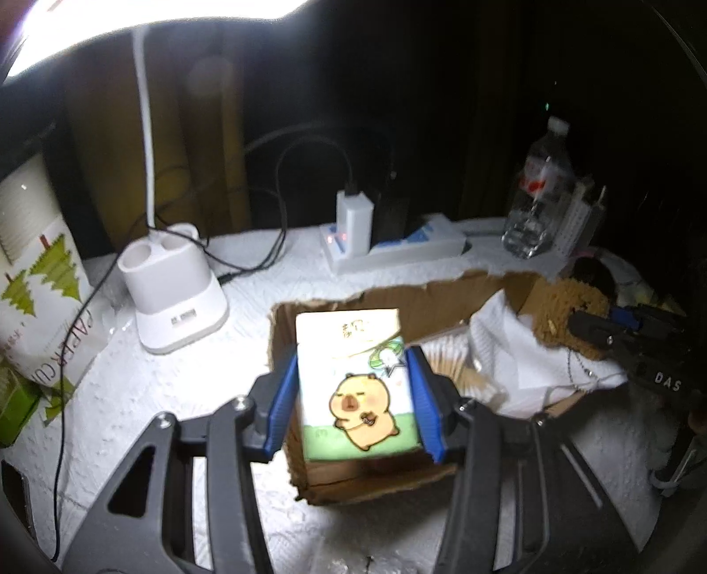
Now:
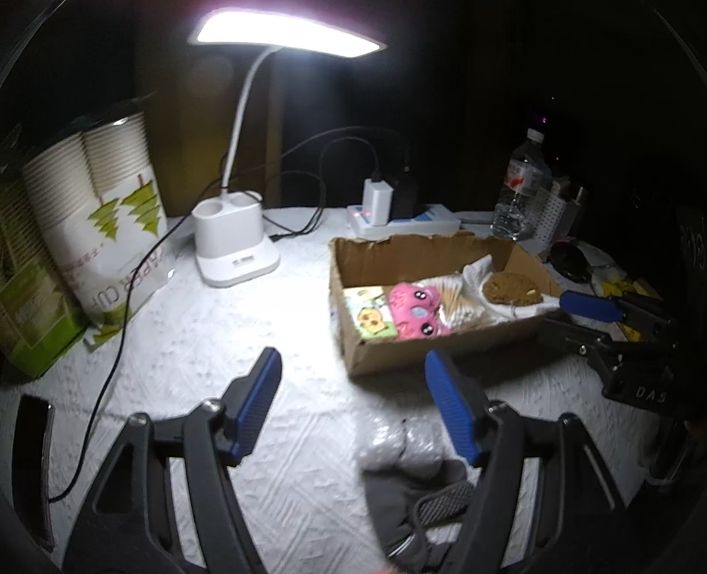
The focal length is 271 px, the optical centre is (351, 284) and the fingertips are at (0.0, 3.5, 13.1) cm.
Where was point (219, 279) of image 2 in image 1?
[155, 346]
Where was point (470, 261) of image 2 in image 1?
[479, 304]
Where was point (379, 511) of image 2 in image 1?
out of view
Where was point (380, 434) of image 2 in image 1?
[339, 573]
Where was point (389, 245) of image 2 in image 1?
[362, 304]
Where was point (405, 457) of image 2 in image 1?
out of view
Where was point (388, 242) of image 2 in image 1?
[361, 301]
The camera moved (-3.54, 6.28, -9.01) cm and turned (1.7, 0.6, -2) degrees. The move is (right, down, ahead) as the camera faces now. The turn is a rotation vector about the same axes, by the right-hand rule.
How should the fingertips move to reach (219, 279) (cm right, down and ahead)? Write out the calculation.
Match in image 1: (155, 346)
Lens distortion: too large to triangulate
Depth ≈ 28.5 cm
Right of the camera ≈ -15.2 cm
Down from the camera ≈ -0.6 cm
Offset = (right, down, depth) - fingertips = (-15.2, -0.6, 28.5) - (0.0, 3.5, 13.1) = (-15.2, -4.1, 15.4) cm
Between the fingers? no
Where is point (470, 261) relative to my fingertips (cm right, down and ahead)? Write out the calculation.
Match in image 1: (479, 304)
Lens distortion: too large to triangulate
Depth ≈ 32.6 cm
Right of the camera ≈ 15.3 cm
Down from the camera ≈ -3.1 cm
Offset = (right, down, depth) - fingertips = (15.3, -3.1, 32.6) - (0.0, 3.5, 13.1) = (15.3, -6.6, 19.5) cm
Between the fingers? no
